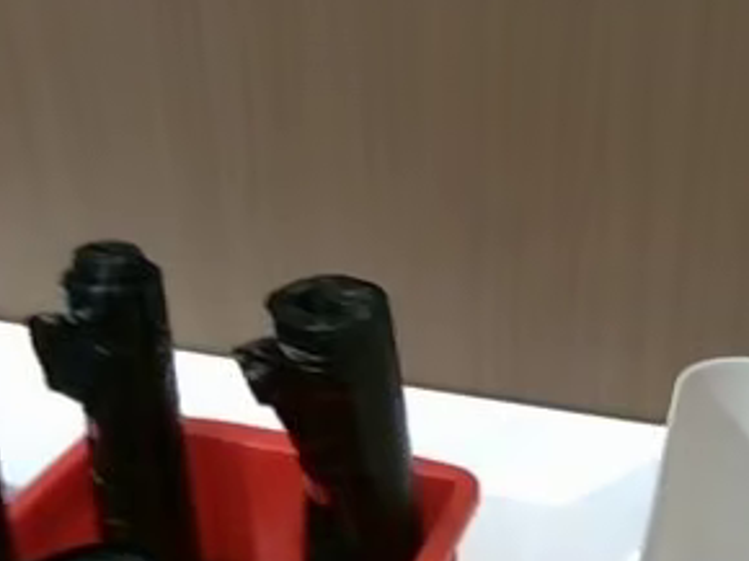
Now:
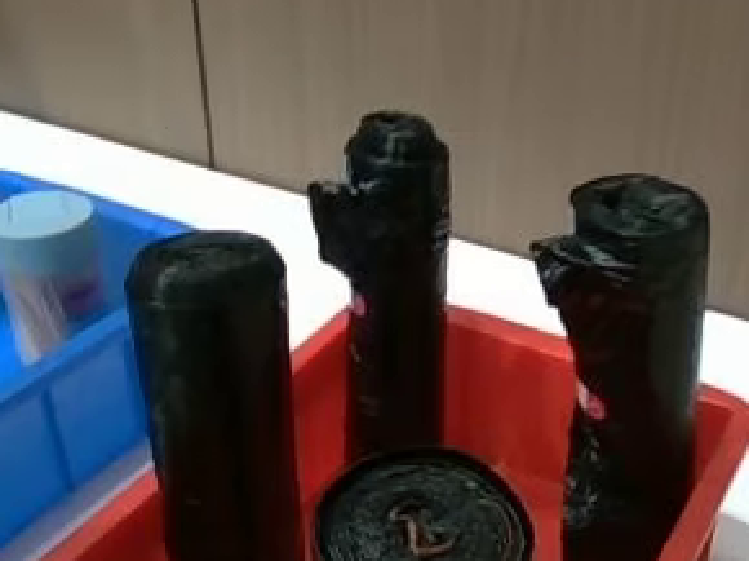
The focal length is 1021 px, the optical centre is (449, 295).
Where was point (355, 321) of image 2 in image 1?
[92, 446]
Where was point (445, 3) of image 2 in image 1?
[178, 135]
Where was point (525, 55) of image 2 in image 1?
[259, 176]
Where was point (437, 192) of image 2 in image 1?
[154, 312]
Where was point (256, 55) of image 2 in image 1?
[1, 199]
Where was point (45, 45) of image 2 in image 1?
out of view
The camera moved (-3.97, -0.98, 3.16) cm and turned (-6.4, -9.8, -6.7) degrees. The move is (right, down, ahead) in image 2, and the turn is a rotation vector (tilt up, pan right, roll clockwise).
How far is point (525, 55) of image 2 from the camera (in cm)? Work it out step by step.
In image 1: (259, 176)
Lens distortion: small
With the camera's turn undone = (259, 176) rotated by (6.4, 9.8, 6.7) degrees = (455, 50)
Shift in x = 455 − 525 = -70 px
Pixels from centre = 455 − 449 = 6 px
Depth = (focal length × move right − pixels from centre × move ahead) ÷ shift = (1021 × (-3.97) − 6 × 3.16) ÷ (-70) = (-4053.37 − 18.96) ÷ (-70) = -4072.33 ÷ (-70) = 58.2 cm
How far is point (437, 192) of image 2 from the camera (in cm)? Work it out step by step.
In image 1: (154, 312)
Lens distortion: small
With the camera's turn undone = (154, 312) rotated by (6.4, 9.8, 6.7) degrees = (341, 175)
Shift in x = 341 − 437 = -96 px
Pixels from centre = 341 − 449 = -108 px
Depth = (focal length × move right − pixels from centre × move ahead) ÷ shift = (1021 × (-3.97) − (-108) × 3.16) ÷ (-96) = (-4053.37 − (-341.28)) ÷ (-96) = -3712.09 ÷ (-96) = 38.7 cm
